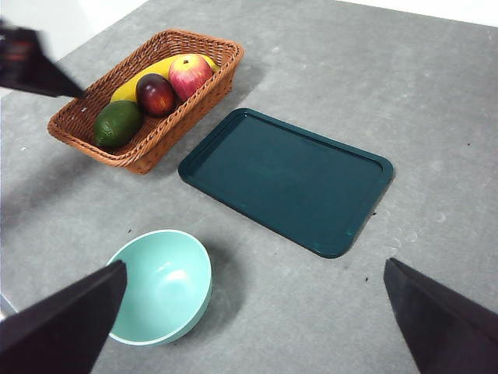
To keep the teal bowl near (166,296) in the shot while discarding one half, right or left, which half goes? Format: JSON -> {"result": "right"}
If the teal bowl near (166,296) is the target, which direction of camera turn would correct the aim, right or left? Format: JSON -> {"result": "left"}
